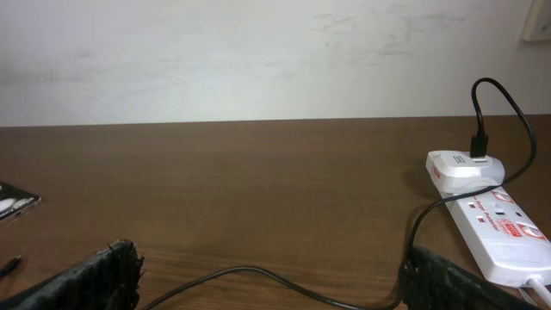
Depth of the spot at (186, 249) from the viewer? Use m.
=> 0.325 metres
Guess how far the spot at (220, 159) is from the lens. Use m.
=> 0.504 metres
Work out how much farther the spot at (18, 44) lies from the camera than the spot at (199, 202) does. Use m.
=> 0.246 metres
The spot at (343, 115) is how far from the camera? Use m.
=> 0.608 metres
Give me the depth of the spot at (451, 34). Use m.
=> 0.500 metres
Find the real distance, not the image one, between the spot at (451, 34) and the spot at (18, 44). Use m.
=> 0.928 metres
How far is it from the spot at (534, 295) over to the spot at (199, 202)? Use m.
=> 0.370 metres
